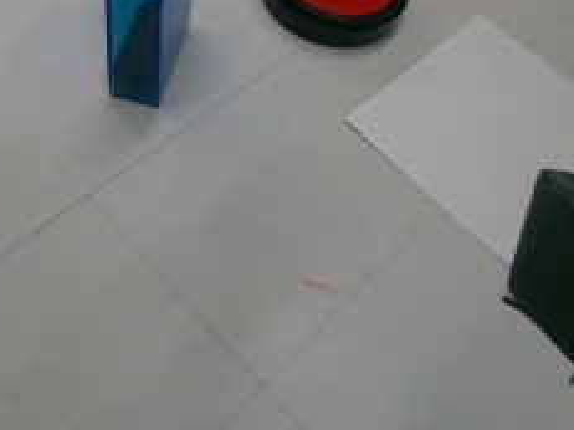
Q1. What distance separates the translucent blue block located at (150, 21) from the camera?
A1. 0.180m

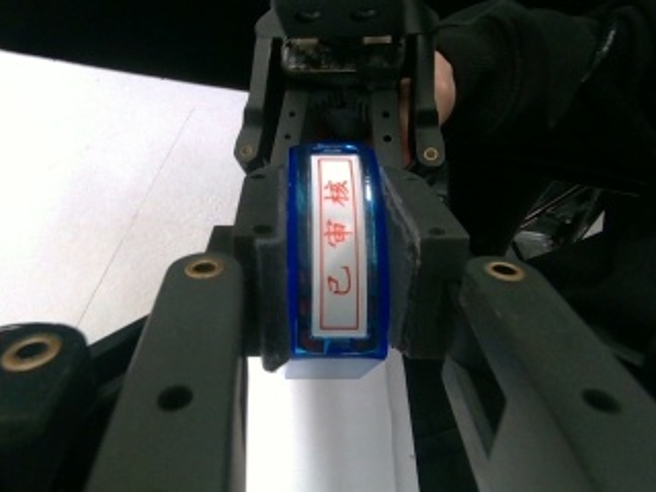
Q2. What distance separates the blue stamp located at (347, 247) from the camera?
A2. 0.087m

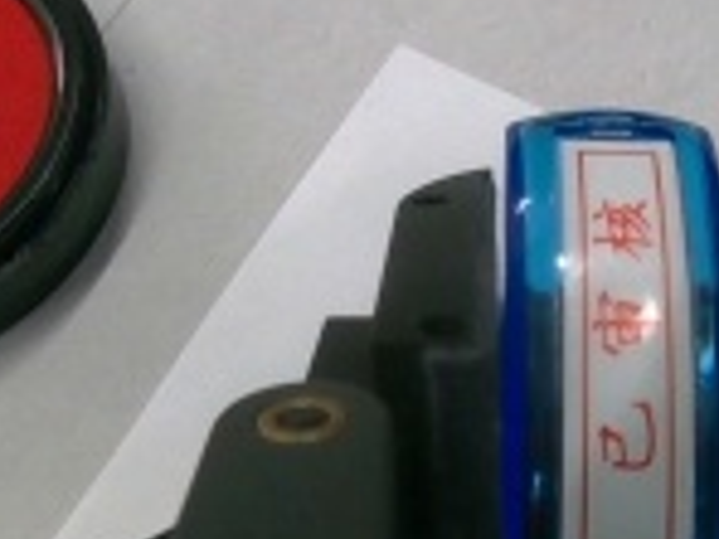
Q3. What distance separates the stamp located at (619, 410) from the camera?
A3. 0.080m

